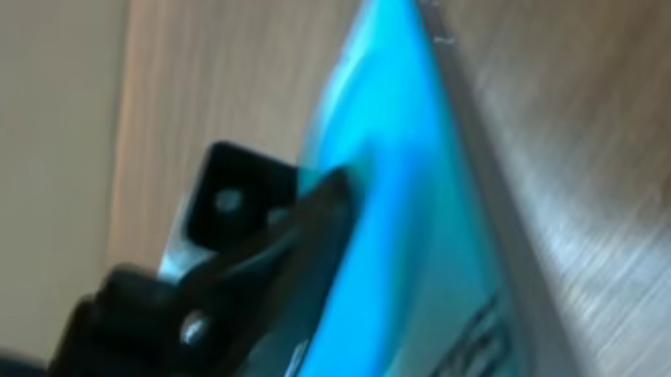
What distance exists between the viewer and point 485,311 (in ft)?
0.278

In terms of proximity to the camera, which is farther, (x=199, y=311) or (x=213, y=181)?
(x=213, y=181)

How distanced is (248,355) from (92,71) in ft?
1.466

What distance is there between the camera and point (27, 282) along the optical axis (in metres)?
0.618

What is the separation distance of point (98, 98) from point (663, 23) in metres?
0.433

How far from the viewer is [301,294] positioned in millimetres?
134

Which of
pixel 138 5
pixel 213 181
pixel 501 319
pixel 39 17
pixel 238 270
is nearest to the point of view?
pixel 501 319

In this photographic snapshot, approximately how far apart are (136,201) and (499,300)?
55.1cm

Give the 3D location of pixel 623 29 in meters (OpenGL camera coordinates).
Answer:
(0.124, 0.069, -0.278)

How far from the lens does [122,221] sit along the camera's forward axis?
0.626 metres

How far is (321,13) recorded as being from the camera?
1.263 feet

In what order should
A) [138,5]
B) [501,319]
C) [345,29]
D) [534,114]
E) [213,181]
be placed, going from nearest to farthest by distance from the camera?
1. [501,319]
2. [213,181]
3. [534,114]
4. [345,29]
5. [138,5]

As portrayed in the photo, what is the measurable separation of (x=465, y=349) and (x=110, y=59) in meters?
0.502

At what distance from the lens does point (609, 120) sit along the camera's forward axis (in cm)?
29.5

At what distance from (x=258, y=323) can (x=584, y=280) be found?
0.242 meters

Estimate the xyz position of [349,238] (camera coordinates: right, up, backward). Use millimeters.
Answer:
(3, -10, -139)

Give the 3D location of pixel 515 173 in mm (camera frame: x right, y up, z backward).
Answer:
(93, 8, -336)

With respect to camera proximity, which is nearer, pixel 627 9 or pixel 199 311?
pixel 199 311

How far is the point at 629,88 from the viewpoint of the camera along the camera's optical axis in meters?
0.284

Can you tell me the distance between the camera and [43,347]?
0.700 metres

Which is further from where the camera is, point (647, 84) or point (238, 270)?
point (647, 84)

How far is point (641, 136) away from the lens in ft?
0.944

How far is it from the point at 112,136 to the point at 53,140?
0.059 metres
